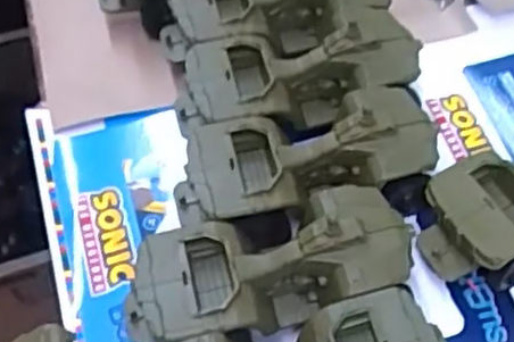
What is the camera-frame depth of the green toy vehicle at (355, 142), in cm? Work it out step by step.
Opposite edges: (186, 169), (435, 134)
Actual size across the view ≈ 18.4 cm
Size in the image = sqrt((435 - 186)^2 + (169 - 134)^2) = 251 px
Focal length ≈ 760 px
Distance = focal length * actual size / size in the image = 760 * 18.4 / 251 = 55.7 cm
